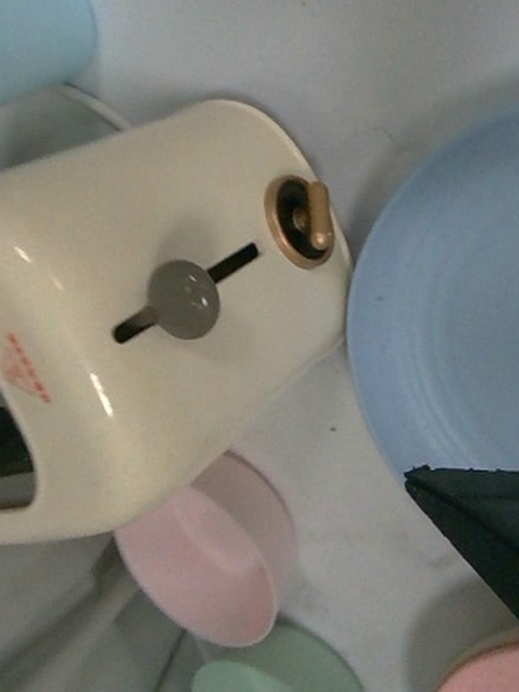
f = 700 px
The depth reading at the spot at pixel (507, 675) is 35.9 centimetres.
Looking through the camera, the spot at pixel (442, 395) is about 32.0 centimetres away.
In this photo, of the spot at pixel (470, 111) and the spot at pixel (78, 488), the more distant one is the spot at pixel (470, 111).
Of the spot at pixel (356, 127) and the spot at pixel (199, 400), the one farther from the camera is the spot at pixel (356, 127).
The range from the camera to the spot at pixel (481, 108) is 26.1 centimetres.
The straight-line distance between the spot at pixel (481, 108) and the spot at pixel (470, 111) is 0.4 centimetres.
